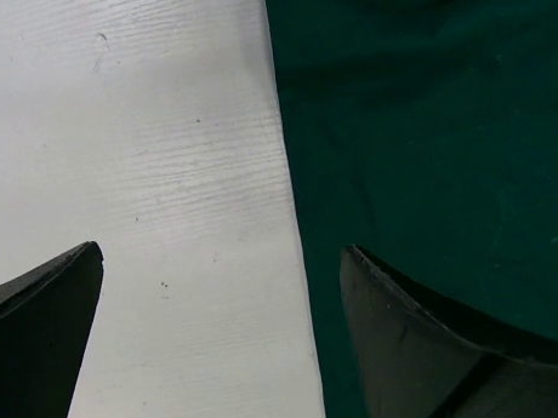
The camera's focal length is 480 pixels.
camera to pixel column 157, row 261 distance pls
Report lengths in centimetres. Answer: About 31.0 cm.
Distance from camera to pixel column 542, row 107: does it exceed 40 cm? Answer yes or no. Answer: no
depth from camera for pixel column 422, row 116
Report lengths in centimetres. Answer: Maybe 28.7 cm.
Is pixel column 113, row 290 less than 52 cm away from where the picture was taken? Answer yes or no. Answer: yes
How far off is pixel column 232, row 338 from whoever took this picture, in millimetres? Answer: Depth: 344 mm.
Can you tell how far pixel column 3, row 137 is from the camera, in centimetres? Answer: It's roughly 26.4 cm from the lens.
